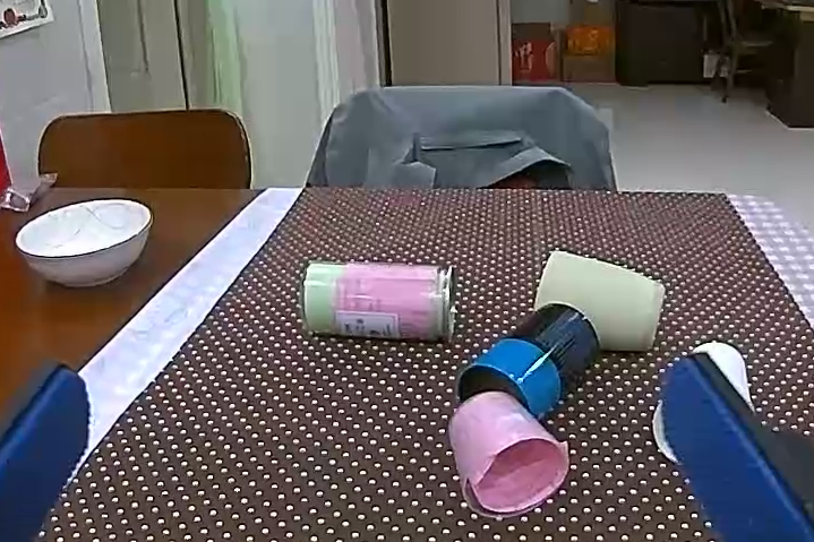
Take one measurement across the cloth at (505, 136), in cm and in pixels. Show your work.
True span ≈ 49.5 cm
Opposite edges: (323, 135), (608, 137)
Apparent span = sqrt((608 - 323)^2 + (137 - 135)^2) = 285 px
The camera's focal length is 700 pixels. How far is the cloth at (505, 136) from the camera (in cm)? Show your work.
Distance = focal length * true span / apparent span = 700 * 49.5 / 285 = 121.6 cm
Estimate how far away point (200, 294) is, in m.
0.720
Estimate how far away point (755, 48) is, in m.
3.902
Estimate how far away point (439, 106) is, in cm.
121.2
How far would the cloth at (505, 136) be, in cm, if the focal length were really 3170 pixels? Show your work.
Distance = focal length * true span / apparent span = 3170 * 49.5 / 285 = 550.6 cm
